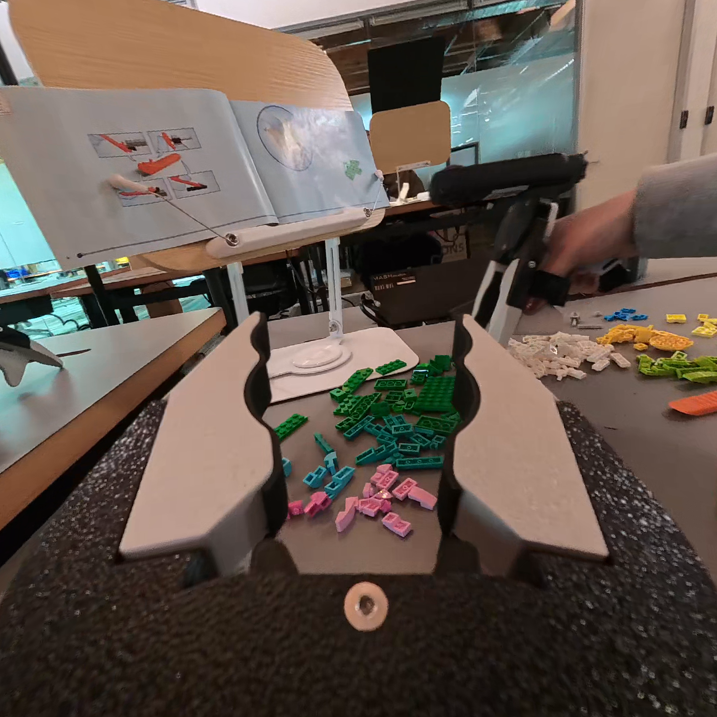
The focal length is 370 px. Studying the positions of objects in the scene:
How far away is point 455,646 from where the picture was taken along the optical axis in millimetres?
47

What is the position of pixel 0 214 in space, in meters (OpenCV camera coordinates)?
(-3.506, -1.421, 3.623)

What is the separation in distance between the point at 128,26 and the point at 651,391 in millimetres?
524

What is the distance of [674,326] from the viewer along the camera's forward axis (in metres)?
0.39

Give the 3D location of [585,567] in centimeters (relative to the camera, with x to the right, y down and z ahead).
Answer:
(3.6, 3.3, 5.8)

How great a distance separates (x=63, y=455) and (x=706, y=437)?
0.47 m

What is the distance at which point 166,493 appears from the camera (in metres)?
0.07

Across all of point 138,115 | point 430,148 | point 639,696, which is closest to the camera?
point 639,696

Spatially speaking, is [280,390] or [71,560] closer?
[71,560]

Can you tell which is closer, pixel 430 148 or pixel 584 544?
pixel 584 544

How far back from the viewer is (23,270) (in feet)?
12.54

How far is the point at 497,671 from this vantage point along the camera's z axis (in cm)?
4.5

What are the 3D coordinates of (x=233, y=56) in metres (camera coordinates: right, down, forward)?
(-0.126, -0.306, 0.367)

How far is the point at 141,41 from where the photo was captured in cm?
31.0

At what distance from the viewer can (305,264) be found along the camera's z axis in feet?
8.19

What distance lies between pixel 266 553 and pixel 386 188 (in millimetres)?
2098

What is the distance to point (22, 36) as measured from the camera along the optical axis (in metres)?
0.26

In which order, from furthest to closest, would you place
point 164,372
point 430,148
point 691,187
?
point 430,148, point 164,372, point 691,187

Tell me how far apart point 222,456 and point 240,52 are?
0.46 metres

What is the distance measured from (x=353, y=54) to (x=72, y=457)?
13.777 feet

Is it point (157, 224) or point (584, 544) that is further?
point (157, 224)

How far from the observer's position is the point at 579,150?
3529 mm

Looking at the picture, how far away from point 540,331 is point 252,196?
0.36 metres
